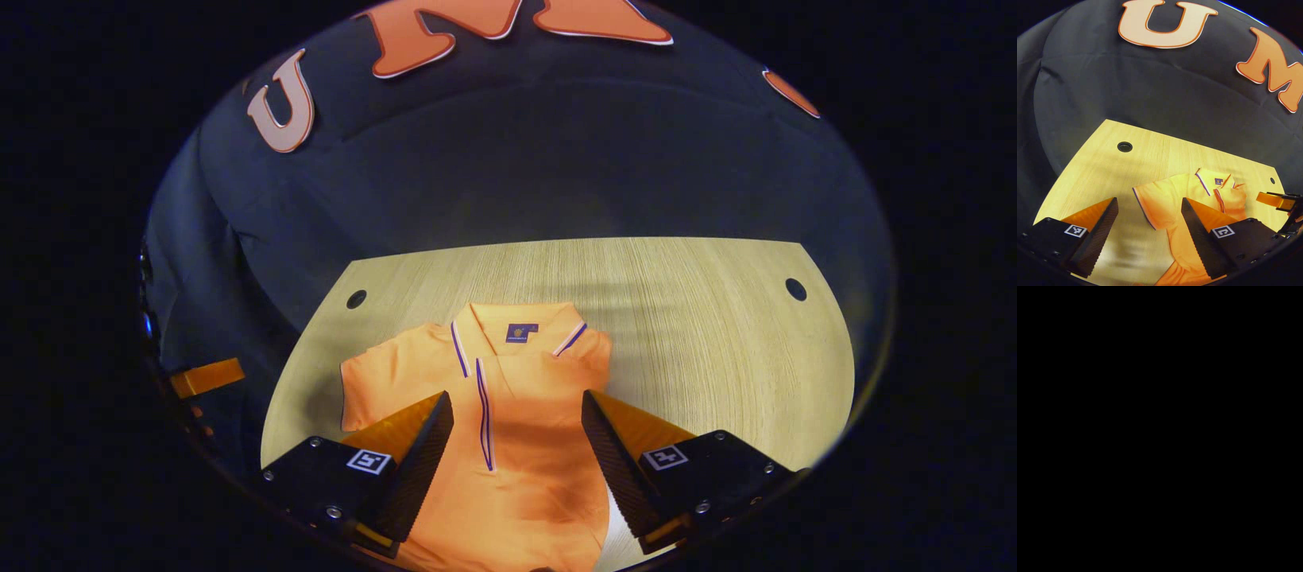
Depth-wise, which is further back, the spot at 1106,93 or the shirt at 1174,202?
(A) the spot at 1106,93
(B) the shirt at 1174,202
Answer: (A)
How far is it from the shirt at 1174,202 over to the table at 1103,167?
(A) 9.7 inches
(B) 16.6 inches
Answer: (A)
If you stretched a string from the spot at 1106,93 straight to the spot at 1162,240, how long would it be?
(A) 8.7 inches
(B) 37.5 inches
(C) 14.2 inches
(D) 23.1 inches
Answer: (D)
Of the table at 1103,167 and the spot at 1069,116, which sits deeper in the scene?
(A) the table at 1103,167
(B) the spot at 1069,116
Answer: (B)
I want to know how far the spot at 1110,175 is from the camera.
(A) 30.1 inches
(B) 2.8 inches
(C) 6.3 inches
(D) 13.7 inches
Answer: (D)
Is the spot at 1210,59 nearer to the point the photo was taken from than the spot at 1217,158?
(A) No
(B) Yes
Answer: (B)
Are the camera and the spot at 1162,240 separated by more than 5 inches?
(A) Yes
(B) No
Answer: (A)
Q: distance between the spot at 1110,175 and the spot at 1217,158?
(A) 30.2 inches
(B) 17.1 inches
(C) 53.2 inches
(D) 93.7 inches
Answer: (B)
